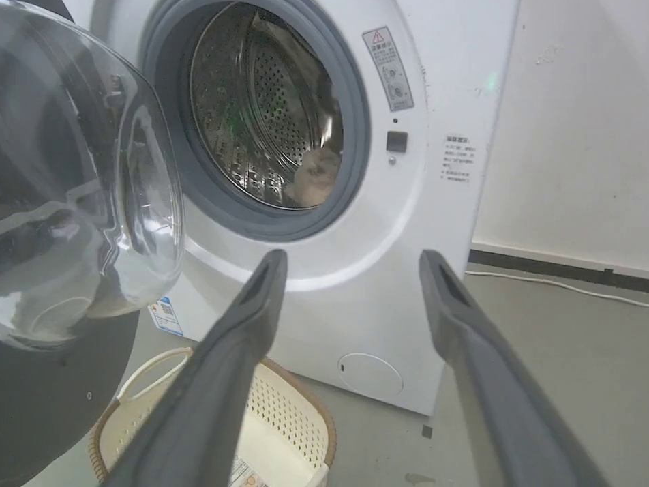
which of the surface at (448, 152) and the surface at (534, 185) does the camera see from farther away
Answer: the surface at (534, 185)
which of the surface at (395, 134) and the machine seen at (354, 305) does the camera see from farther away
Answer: the machine seen at (354, 305)
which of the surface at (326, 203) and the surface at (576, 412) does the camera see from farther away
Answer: the surface at (576, 412)
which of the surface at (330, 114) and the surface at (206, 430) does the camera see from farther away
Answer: the surface at (330, 114)
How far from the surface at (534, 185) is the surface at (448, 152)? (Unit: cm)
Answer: roughly 60.2 cm
